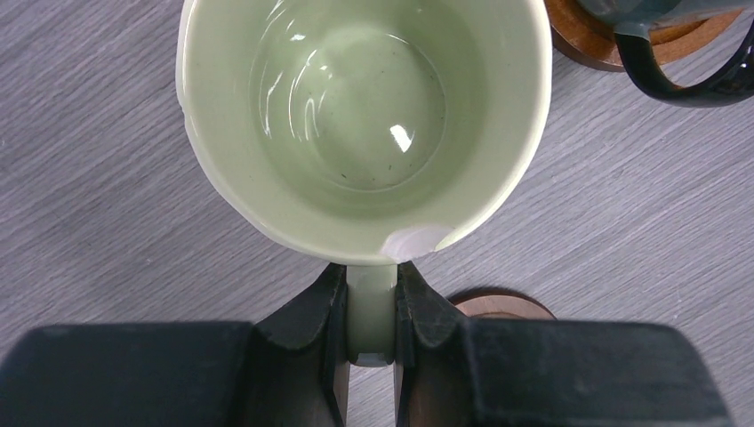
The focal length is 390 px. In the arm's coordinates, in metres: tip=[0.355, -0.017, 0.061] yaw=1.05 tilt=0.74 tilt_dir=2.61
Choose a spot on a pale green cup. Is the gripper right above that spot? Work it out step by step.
Pale green cup: pixel (364, 104)
Where the gripper would land: (370, 262)
Error right in the picture ≈ -0.003 m
Error up in the picture ≈ 0.063 m
Picture right, in the arm's axes = (cos(yaw), sin(yaw)) = (cos(1.05), sin(1.05)) = (0.498, 0.867)
Picture up, in the arm's axes = (-sin(yaw), cos(yaw)) = (-0.867, 0.498)
Move = error right × picture right + error up × picture up = -0.003 × (0.498, 0.867) + 0.063 × (-0.867, 0.498) = (-0.056, 0.029) m
Goal = tip + move = (0.355, -0.017) + (-0.056, 0.029) = (0.299, 0.012) m
Distance to move = √((-0.056)² + 0.029²) = 0.063 m
Lined up (within 0.02 m)? 0.063 ≥ 0.02, so no
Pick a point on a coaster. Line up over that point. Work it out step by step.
Coaster: pixel (582, 36)
Where the gripper would land: (370, 262)
Error right in the picture ≈ 0.094 m
Error up in the picture ≈ 0.095 m
Picture right, in the arm's axes = (cos(yaw), sin(yaw)) = (cos(1.05), sin(1.05)) = (0.498, 0.867)
Picture up, in the arm's axes = (-sin(yaw), cos(yaw)) = (-0.867, 0.498)
Move = error right × picture right + error up × picture up = 0.094 × (0.498, 0.867) + 0.095 × (-0.867, 0.498) = (-0.036, 0.129) m
Goal = tip + move = (0.355, -0.017) + (-0.036, 0.129) = (0.319, 0.112) m
Distance to move = √((-0.036)² + 0.129²) = 0.134 m
Already lined up (within 0.02 m)? 0.134 ≥ 0.02, so no
